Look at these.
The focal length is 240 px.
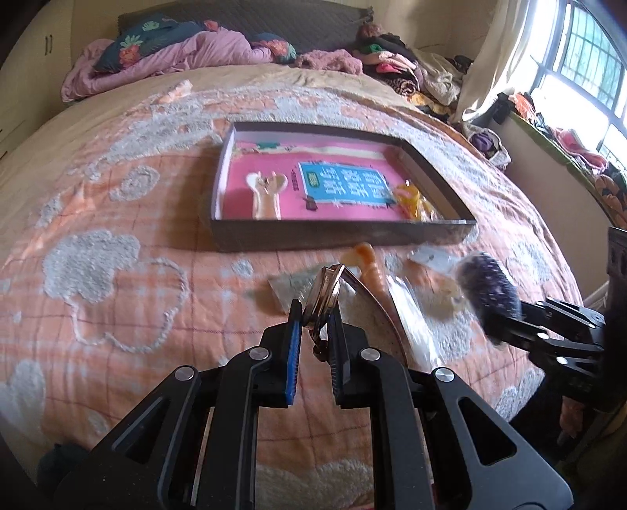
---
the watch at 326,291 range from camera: 10 centimeters.
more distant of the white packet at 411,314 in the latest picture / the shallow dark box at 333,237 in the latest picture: The shallow dark box.
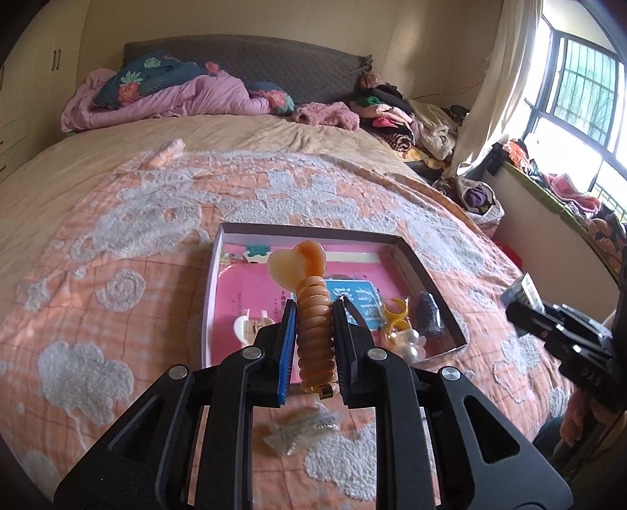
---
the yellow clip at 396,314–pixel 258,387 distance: 26 centimeters.
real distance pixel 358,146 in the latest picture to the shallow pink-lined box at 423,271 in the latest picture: 91 centimeters.
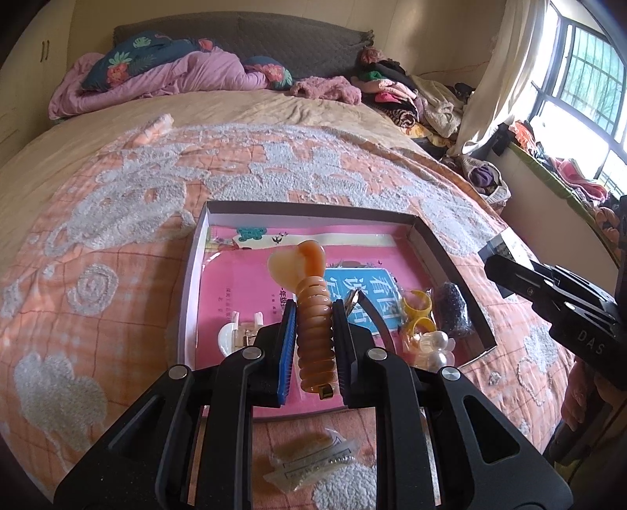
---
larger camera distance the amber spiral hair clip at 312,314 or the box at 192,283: The box.
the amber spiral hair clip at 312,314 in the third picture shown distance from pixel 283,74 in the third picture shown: 146 centimeters.
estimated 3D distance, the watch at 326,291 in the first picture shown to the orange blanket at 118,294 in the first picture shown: 18 centimeters.
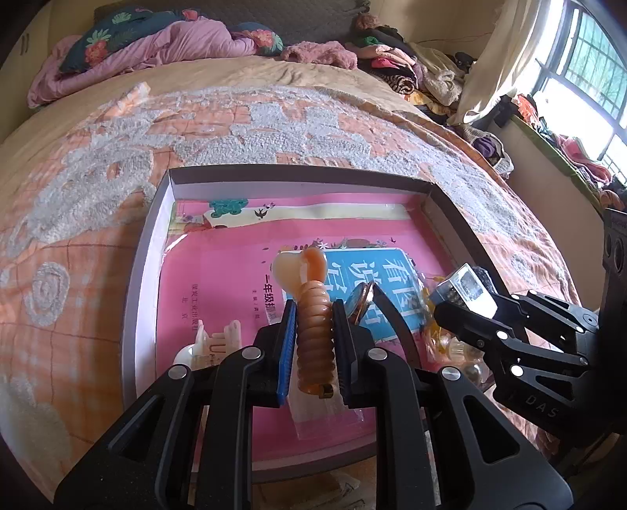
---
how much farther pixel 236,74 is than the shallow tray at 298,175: 37 centimeters.
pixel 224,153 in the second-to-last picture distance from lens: 44 centimeters.
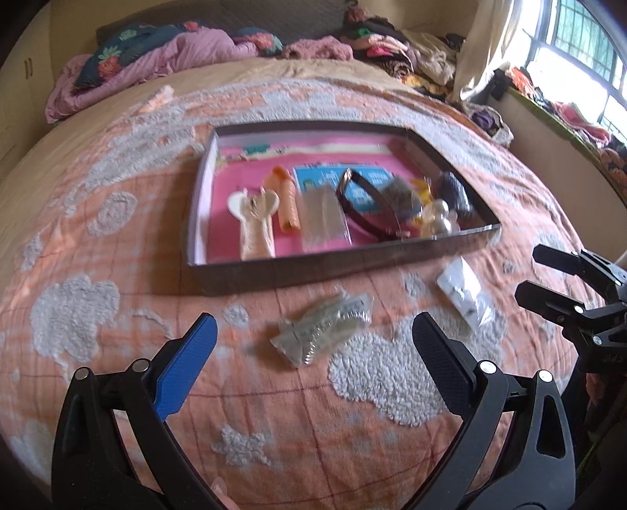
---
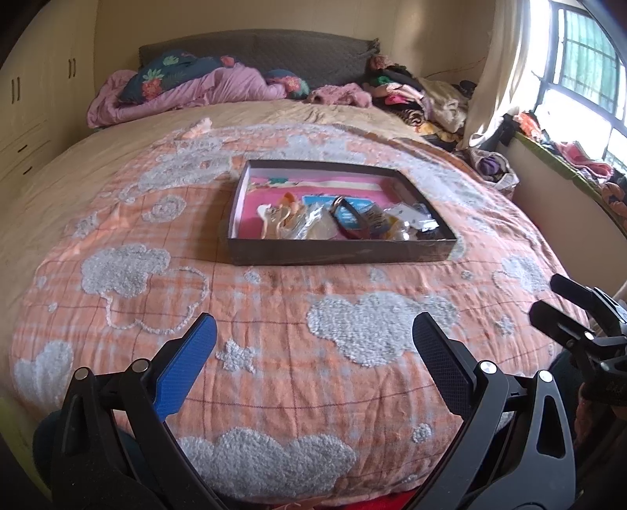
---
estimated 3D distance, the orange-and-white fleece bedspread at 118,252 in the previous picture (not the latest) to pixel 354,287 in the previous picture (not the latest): 23 centimeters.
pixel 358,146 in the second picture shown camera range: 108 centimeters.
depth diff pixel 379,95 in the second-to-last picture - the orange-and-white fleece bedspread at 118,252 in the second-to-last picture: 40 centimeters.
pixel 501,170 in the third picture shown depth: 136 centimeters.
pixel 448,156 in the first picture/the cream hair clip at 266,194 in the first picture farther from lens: Pixel 448,156 in the first picture.
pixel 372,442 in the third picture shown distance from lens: 15 centimeters.
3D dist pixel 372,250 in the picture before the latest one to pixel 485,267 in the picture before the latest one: 15 centimeters.
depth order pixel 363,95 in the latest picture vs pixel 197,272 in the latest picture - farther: Pixel 363,95 in the latest picture.
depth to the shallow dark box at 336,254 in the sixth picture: 28 centimeters.
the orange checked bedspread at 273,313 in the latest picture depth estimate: 23 centimeters.
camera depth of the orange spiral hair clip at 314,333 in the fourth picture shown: 11 centimeters.
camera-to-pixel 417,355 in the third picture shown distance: 20 centimeters.
